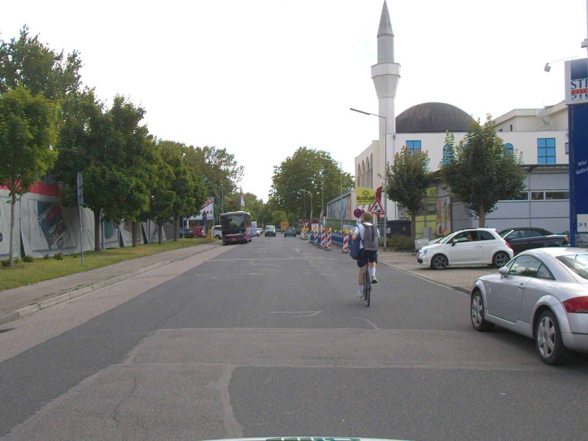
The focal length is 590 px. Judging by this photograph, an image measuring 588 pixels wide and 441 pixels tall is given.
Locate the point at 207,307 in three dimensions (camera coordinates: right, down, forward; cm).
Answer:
(-175, 167, 1194)

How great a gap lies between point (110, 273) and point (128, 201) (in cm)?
1173

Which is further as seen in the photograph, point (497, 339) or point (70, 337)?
point (70, 337)

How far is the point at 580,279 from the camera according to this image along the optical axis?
727 cm

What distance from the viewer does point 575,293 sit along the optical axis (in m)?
6.92

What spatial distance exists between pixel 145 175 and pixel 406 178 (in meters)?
16.8

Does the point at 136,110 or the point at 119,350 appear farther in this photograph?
the point at 136,110

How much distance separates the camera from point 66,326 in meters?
10.9

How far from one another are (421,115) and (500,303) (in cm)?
7183

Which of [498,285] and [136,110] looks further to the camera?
[136,110]

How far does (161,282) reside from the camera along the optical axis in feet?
62.2

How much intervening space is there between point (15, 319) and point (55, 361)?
5.78 metres

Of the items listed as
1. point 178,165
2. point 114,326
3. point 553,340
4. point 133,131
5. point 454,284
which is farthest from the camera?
point 178,165

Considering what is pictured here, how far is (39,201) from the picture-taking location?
105 feet

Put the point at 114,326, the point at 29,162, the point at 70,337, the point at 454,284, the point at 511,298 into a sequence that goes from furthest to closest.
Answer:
the point at 29,162 → the point at 454,284 → the point at 114,326 → the point at 70,337 → the point at 511,298

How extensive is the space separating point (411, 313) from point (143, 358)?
5616 millimetres

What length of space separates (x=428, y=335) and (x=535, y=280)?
70.4 inches

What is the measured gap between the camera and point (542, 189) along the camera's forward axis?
38341mm

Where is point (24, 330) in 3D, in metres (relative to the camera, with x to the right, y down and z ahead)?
(-5.00, 1.94, 10.92)

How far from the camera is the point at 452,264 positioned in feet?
75.2

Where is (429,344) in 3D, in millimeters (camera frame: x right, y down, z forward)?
(1830, 1592, 8053)

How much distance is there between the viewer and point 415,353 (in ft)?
24.6

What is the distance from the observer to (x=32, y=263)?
2723 centimetres
